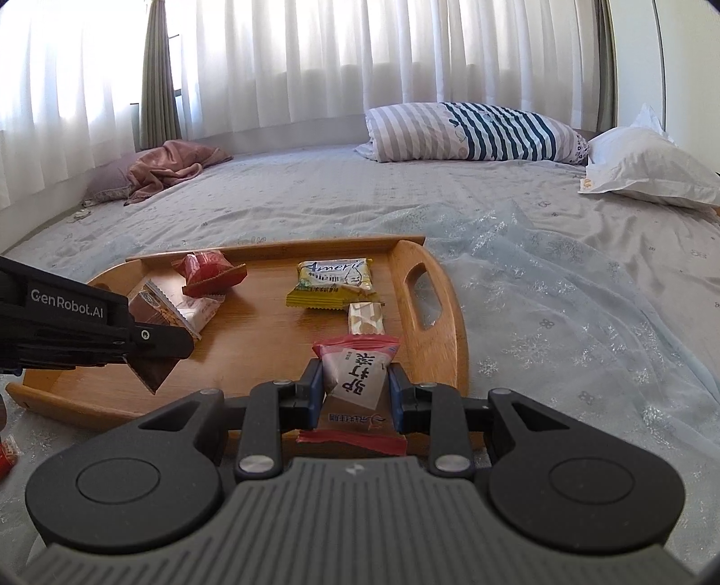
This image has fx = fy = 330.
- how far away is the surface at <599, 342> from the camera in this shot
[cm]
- Depth: 21.1cm.
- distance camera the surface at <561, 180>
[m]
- About 0.797m from the camera.
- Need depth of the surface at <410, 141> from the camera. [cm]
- I'd say 101.9cm.
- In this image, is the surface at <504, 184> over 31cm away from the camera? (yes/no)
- yes
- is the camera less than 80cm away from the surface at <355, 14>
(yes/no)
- no
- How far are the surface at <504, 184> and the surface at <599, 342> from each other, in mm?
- Looks like 626mm.
